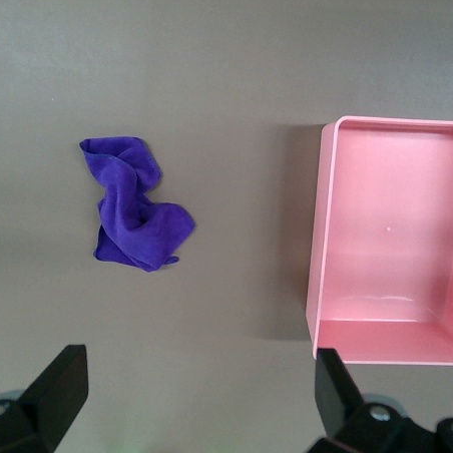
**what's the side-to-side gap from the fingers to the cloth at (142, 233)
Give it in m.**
left: 0.101

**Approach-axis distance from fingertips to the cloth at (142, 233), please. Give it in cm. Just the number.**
34.8

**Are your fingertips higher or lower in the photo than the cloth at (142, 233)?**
lower

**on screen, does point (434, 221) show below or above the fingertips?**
above

